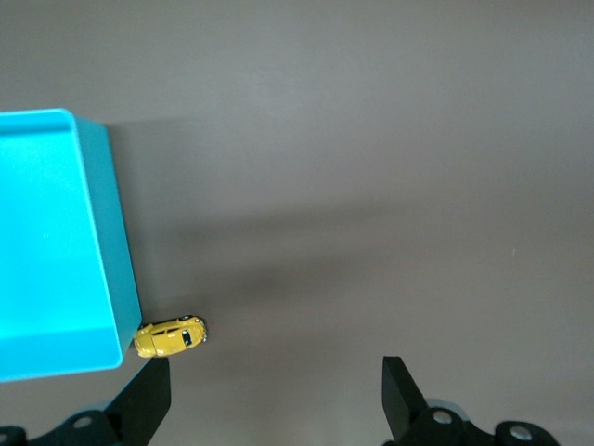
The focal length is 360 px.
Query: I need the length of the yellow beetle car at [165, 338]. I need it in inches. Digits only.
Result: 4.2
Query: need distance the turquoise bin at [69, 297] to the yellow beetle car at [165, 338]
I need it in inches. Digits only.
Result: 6.4
Query: Teleop here, how wide is the yellow beetle car at [165, 338] so I can set the jaws? I need it in inches. Digits only.
Result: 2.0
Query: I want to know how far the yellow beetle car at [165, 338] is from the camera. I need it in inches. Digits only.
Result: 21.0
